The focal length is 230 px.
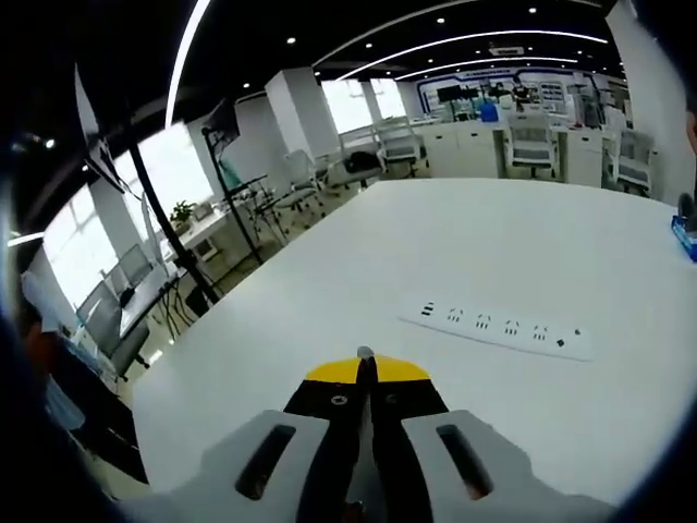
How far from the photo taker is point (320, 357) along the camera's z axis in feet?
1.02

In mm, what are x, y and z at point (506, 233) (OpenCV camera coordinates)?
(303, -44, 411)

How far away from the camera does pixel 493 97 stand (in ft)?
12.56

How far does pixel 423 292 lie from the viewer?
1.187 ft

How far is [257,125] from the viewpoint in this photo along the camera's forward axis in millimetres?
3972

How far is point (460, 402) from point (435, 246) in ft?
1.04

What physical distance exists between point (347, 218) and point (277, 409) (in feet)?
1.91

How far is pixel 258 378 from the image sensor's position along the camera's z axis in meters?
0.30

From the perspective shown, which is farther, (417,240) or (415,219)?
(415,219)

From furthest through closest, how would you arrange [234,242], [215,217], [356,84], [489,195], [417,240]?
[356,84]
[234,242]
[215,217]
[489,195]
[417,240]

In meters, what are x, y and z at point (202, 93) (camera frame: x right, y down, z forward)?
(-2.843, -2.895, 2.633)

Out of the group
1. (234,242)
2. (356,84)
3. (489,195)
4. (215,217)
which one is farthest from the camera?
(356,84)

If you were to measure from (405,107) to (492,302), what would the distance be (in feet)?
22.36

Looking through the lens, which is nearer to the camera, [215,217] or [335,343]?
[335,343]

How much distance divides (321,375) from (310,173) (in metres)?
3.31

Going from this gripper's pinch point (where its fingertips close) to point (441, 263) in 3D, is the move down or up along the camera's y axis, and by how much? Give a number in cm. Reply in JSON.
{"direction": "up", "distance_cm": 4.0}

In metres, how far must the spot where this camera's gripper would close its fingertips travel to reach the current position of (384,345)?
0.19

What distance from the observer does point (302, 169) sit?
3.13m

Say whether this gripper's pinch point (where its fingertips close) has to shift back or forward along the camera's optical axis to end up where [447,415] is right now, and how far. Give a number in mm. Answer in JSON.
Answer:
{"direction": "back", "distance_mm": 73}

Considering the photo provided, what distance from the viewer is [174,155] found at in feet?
9.79

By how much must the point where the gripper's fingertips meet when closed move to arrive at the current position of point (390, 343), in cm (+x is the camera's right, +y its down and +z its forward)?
(2.9, 6.6, 17.2)

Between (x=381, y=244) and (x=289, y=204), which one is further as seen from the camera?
(x=289, y=204)

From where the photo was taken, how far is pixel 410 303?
0.35m

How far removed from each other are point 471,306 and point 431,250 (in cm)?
16.9

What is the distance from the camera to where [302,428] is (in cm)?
5.0

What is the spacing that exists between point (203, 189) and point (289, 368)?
456.7 centimetres

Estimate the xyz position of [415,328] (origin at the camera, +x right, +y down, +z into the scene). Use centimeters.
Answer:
(7.7, 10.4, 30.8)
